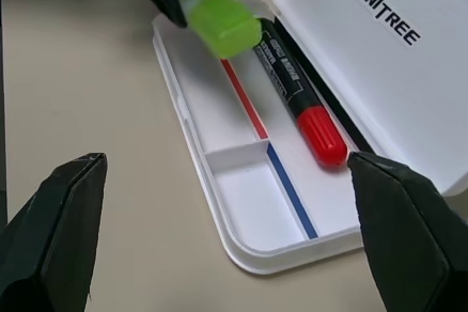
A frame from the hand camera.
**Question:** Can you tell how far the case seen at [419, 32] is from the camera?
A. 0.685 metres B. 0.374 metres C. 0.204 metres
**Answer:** C

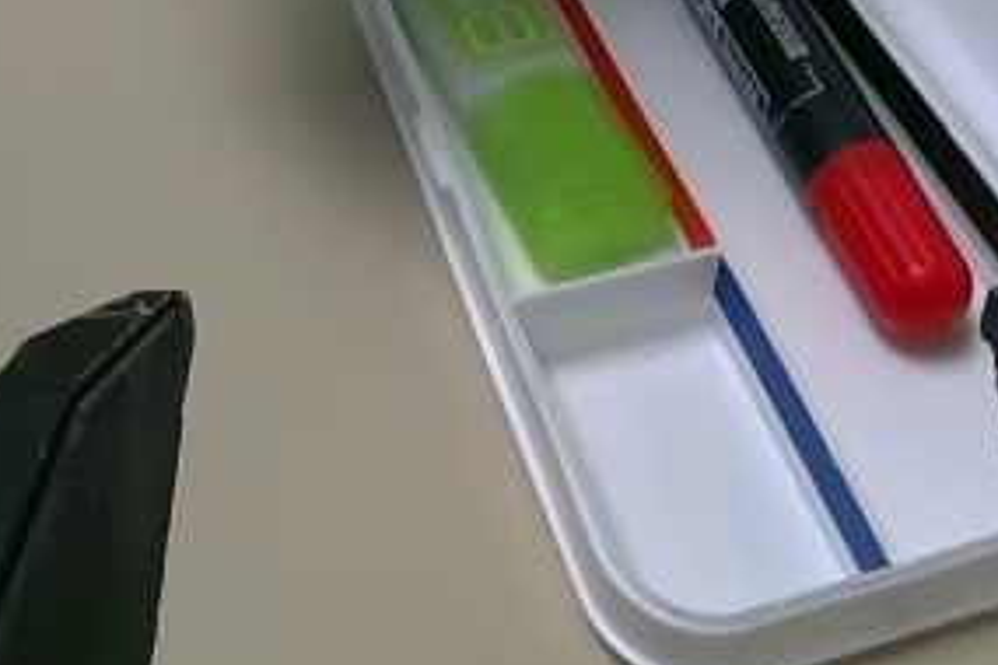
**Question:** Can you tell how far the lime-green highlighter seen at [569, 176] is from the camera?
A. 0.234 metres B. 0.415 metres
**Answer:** A

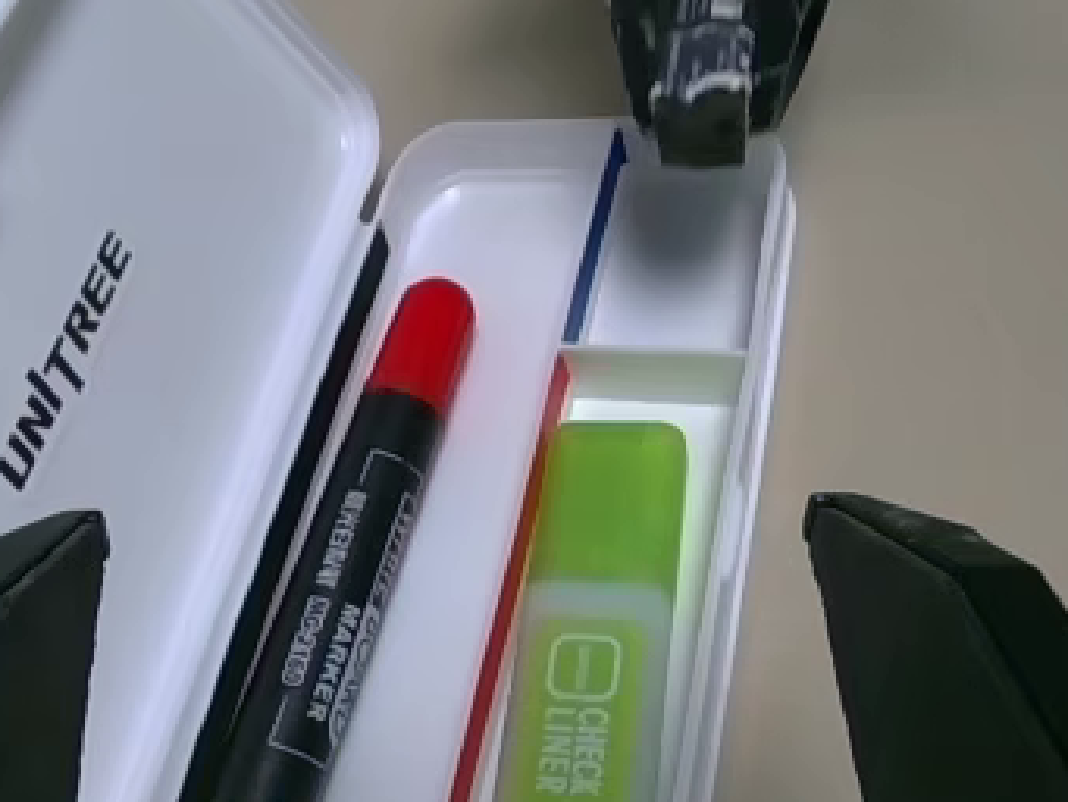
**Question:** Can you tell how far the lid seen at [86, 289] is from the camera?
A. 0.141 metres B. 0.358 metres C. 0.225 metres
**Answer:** C

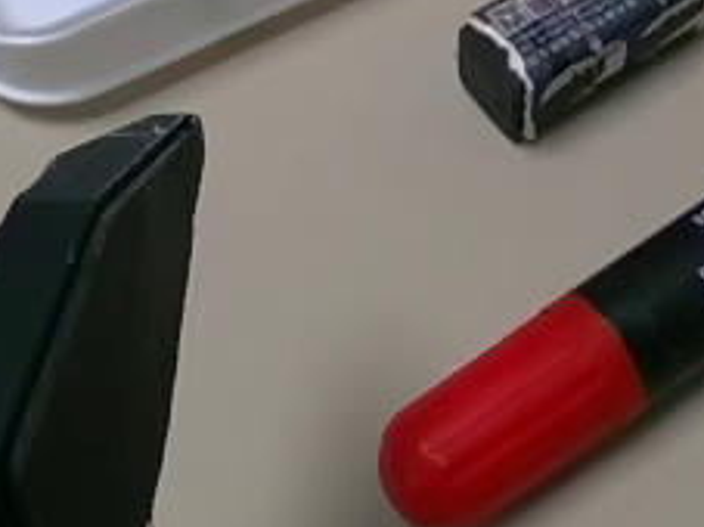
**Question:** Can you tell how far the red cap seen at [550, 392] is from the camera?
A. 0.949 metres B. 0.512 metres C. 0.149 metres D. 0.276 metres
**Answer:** C

